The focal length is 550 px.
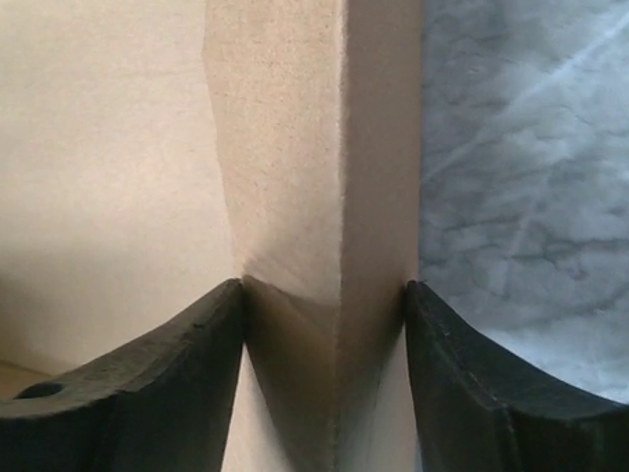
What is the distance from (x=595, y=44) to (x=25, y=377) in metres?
0.279

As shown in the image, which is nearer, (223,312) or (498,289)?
(223,312)

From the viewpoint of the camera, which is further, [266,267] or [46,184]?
[46,184]

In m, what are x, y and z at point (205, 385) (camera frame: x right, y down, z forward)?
(-0.021, 0.029, 0.106)

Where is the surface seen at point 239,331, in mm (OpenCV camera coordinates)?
(-18, 24, 136)

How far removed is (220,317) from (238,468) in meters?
0.066

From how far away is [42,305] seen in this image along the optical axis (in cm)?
25.5

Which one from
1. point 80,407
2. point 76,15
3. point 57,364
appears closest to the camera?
point 80,407

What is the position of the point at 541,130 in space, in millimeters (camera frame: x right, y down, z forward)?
(59, -27, 137)

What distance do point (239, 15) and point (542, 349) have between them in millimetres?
122

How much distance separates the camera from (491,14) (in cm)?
13.4

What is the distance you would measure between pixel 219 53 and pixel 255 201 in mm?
37

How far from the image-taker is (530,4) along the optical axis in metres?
0.129

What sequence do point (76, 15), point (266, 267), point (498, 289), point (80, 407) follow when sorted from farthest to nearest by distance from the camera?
1. point (76, 15)
2. point (498, 289)
3. point (266, 267)
4. point (80, 407)

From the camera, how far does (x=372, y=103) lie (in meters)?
0.115

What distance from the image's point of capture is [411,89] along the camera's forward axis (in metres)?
0.134

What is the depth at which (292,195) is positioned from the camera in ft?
0.390

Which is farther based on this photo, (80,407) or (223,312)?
(223,312)

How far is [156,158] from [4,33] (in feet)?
0.265

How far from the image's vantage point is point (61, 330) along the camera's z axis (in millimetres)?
255

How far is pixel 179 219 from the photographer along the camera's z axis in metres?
0.201

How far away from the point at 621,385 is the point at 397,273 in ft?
0.242

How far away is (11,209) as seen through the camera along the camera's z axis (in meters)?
0.243
